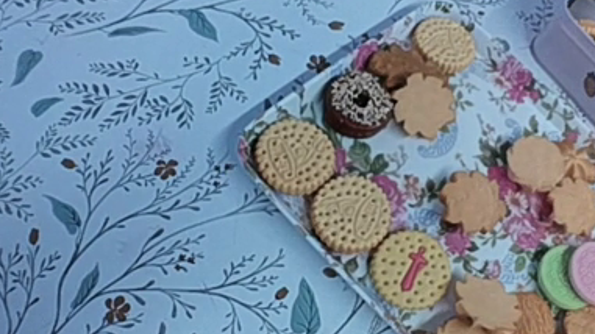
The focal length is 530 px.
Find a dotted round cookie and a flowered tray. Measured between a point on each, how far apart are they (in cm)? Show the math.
Dotted round cookie: pixel (445, 42), depth ≈ 38.7 cm
Flowered tray: pixel (508, 100), depth ≈ 38.8 cm
Difference across the image ≈ 6.3 cm
Depth difference = 38.8 - 38.7 = 0.1 cm
Total distance = √(difference across the image² + depth difference²) = √(6.3² + 0.1²) = 6.3 cm
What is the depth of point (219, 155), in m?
0.321
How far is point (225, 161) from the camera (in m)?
0.320
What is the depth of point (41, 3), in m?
0.339
